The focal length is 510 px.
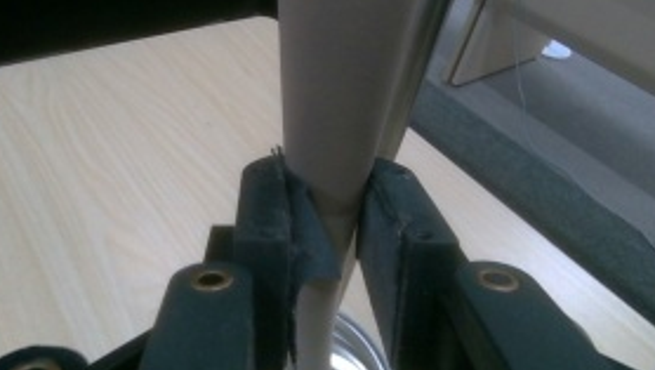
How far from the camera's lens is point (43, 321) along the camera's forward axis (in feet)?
1.145

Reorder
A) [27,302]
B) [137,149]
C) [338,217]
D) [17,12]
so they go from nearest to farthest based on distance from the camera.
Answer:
[338,217] → [27,302] → [137,149] → [17,12]

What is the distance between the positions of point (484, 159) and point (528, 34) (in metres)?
0.671

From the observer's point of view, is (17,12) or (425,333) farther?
(17,12)

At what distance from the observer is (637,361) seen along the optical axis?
44.5 cm

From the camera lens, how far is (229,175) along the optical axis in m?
0.490

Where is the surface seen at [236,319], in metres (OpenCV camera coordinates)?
(-0.011, 0.016, 0.063)

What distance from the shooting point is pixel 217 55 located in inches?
24.89

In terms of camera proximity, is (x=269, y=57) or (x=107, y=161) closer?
(x=107, y=161)

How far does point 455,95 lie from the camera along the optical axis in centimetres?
197.2

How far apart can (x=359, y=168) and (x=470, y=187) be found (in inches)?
18.94

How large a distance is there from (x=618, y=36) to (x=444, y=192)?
130.1cm

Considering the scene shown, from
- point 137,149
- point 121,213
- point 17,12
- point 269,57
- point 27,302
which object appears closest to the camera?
point 27,302

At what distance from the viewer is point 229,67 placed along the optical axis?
618mm

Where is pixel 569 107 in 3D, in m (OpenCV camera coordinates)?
(0.924, -0.303, 2.062)

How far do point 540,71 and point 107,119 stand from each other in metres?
2.086

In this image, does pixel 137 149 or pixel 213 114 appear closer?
pixel 137 149

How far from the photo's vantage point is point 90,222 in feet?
1.367

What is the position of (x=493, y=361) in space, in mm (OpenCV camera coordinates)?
(19, 20, 61)

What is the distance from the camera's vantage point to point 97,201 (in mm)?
432

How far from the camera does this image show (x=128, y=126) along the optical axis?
1.670ft

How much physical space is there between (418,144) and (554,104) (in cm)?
168.8

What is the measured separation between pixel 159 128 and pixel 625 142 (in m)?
1.913
